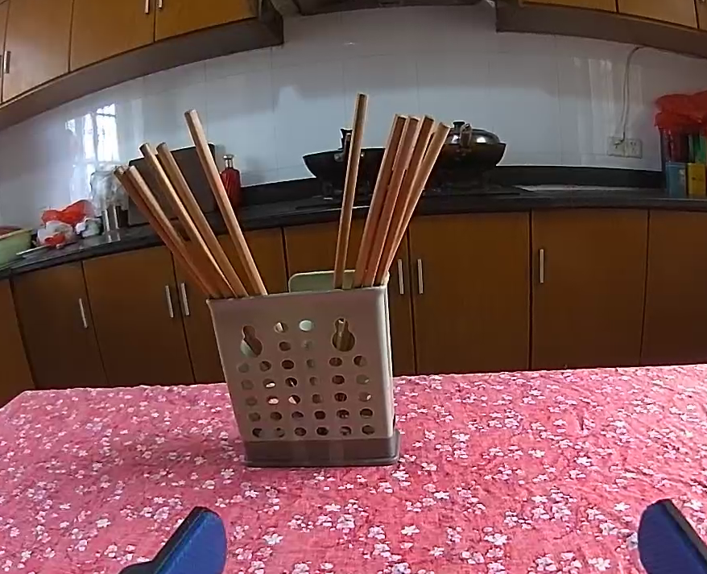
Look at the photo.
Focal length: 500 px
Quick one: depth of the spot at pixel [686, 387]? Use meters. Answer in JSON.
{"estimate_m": 0.438}
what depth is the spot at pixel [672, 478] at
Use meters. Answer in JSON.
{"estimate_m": 0.296}
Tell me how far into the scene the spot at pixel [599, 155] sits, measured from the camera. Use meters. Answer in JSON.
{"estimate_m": 1.939}
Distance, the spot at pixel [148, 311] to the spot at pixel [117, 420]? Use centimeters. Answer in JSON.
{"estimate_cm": 119.6}
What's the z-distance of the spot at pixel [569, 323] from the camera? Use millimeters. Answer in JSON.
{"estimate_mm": 1528}
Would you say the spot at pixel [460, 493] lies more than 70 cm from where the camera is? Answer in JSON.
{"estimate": false}
